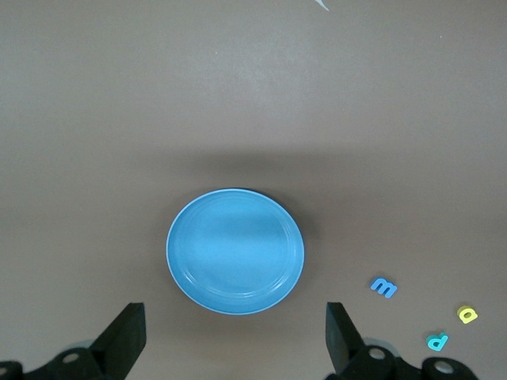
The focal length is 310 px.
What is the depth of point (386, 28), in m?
0.381
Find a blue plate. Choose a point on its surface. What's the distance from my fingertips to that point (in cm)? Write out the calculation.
Where the fingertips would meet: at (236, 309), depth ≈ 16.4 cm
Blue plate: at (236, 249), depth ≈ 45.7 cm
Ahead = object depth - fingertip depth = 45.7 - 16.4 = 29.3 cm
Right of the fingertips ≈ -1.9 cm
Down from the fingertips ≈ 2.1 cm
Distance = sqrt(ahead^2 + right^2 + down^2) = sqrt(29.3^2 + (-1.9)^2 + 2.1^2) = 29.4 cm
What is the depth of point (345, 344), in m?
0.115
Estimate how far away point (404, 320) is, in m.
0.488
